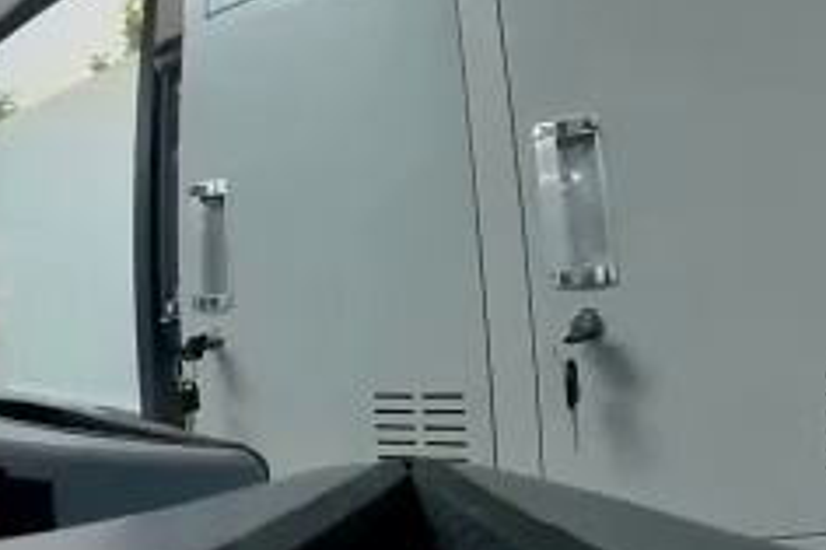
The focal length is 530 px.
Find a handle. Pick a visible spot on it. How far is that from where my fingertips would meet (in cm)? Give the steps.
Where the fingertips would meet: pixel (378, 450), depth ≈ 10.7 cm
Handle: pixel (579, 204), depth ≈ 32.3 cm
Ahead = object depth − fingertip depth = 32.3 − 10.7 = 21.6 cm
Right of the fingertips ≈ 11.3 cm
Down from the fingertips ≈ -5.1 cm
Total distance = √(ahead² + right² + down²) = √(21.6² + 11.3² + (-5.1)²) = 24.9 cm
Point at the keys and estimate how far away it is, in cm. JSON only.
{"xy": [572, 348], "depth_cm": 31.4}
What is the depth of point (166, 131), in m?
1.53
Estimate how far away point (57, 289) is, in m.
1.77
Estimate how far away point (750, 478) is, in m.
0.26
